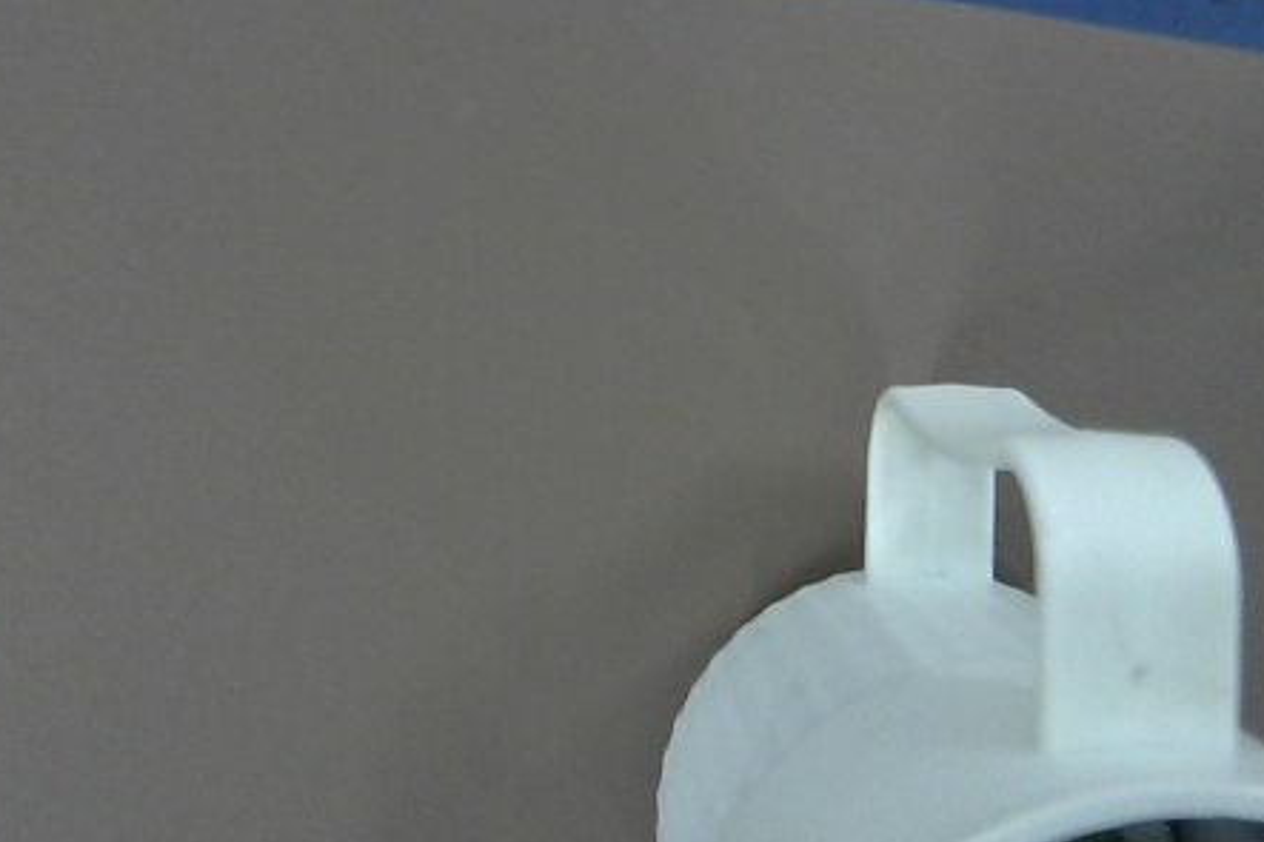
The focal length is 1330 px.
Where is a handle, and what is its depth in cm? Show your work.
Position in the image: (1128, 509)
Edge pixels: (1049, 749), (1056, 421)
Span in pixels = √((1056 − 1049)² + (749 − 421)²) = 328 px
True span ≈ 3.6 cm
Depth = focal length × true span / span in pixels = 1330 × 3.6 / 328 = 14.6 cm
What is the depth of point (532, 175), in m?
0.203
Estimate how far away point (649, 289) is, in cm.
20.5
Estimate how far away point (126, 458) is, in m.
0.202
